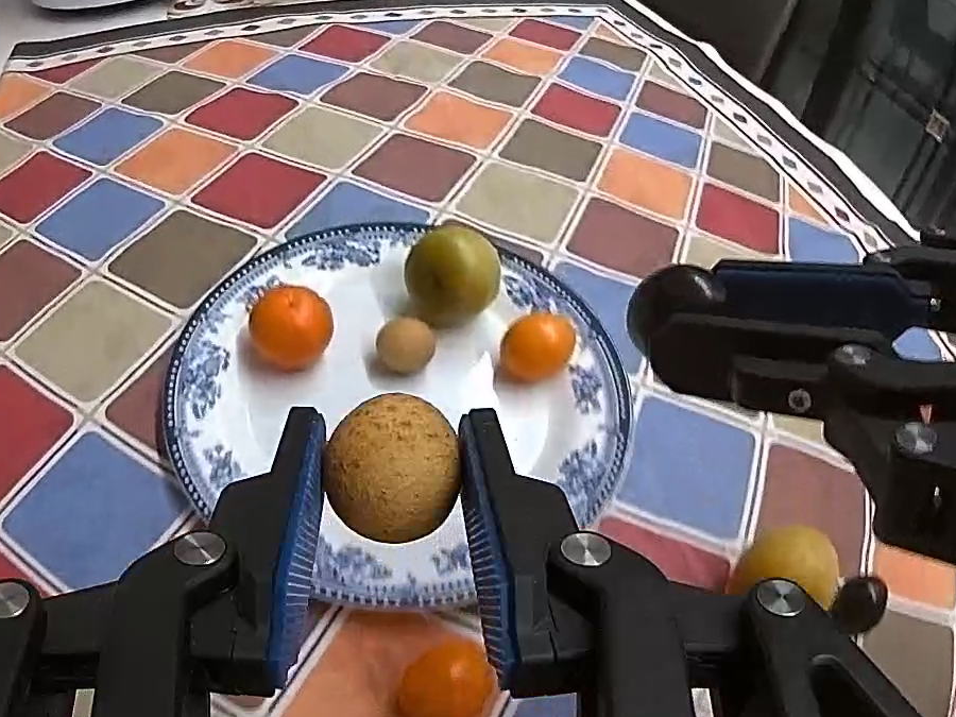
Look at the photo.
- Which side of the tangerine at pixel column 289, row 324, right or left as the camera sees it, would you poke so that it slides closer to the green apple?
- Left.
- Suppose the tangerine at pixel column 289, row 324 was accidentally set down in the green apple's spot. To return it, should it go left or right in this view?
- Left.
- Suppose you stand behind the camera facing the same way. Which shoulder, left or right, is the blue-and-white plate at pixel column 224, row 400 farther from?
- Right.
